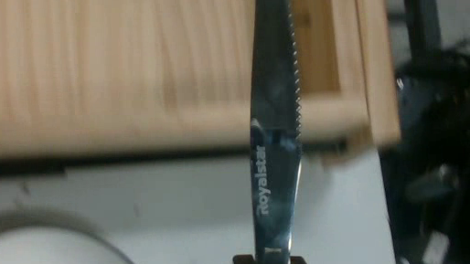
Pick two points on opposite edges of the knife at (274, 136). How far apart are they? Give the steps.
Physical size ≈ 1.4 cm
Opposite edges: (251, 136), (299, 136)
Size in pixels = 299 - 251 = 48 px
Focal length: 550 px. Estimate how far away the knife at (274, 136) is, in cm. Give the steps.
Depth = focal length · physical size / size in pixels = 550 · 1.4 / 48 = 16.0 cm
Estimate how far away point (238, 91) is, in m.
0.42
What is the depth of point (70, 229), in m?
0.39
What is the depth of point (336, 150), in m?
0.40
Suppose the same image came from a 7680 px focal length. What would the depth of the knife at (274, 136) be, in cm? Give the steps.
Depth = focal length · physical size / size in pixels = 7680 · 1.4 / 48 = 224.0 cm
